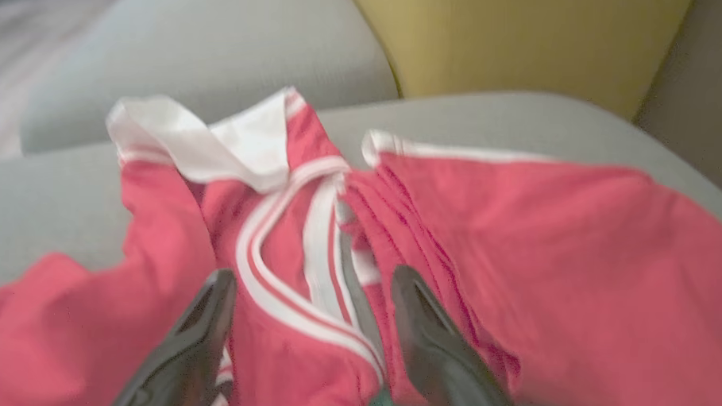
Compute the depth of the spot at pixel (295,253) in camera coordinates. (in cm)
Roughly 21.4 cm.
The spot at pixel (253,61) from the spot at pixel (253,267), distance, in cm?
I get 42.7 cm.
Point to any garment.
(554,264)
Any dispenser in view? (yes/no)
no
